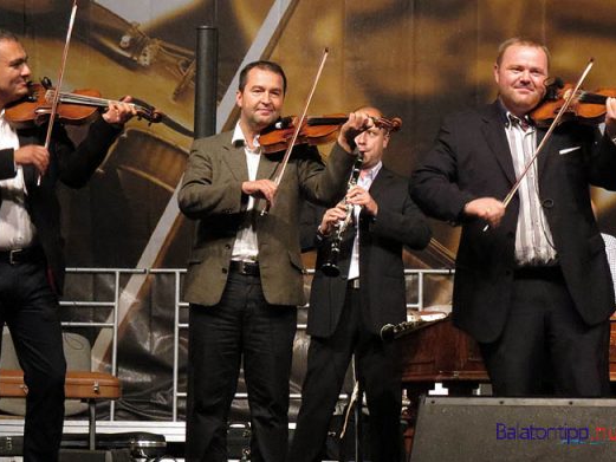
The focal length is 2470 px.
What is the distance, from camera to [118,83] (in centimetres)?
1406

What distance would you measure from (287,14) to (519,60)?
579 cm

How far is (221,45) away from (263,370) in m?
5.03

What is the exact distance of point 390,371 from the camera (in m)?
10.5

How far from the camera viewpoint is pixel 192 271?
930cm

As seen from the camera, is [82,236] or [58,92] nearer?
[58,92]

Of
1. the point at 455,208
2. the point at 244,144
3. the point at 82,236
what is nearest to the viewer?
the point at 455,208

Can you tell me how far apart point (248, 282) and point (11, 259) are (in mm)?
904

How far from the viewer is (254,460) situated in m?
9.24

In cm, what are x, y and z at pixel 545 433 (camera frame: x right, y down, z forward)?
(69, 58, 714)

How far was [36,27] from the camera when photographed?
14.1 m

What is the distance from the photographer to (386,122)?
9765 mm

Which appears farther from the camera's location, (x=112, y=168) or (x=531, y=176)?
(x=112, y=168)

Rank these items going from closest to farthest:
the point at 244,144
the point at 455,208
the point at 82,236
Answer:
the point at 455,208
the point at 244,144
the point at 82,236

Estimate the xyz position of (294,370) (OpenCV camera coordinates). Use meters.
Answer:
(-0.07, 0.78, 13.73)

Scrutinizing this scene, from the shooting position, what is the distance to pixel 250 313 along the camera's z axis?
9223mm

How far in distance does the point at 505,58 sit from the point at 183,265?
18.7 ft

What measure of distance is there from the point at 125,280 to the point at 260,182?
5.04 m

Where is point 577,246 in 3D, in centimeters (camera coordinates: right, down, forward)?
(88, 5, 808)

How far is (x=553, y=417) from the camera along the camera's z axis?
7169 mm

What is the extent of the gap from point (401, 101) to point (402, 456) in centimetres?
369

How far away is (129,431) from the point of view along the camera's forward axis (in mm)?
13189

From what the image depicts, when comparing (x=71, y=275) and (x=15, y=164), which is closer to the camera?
(x=15, y=164)
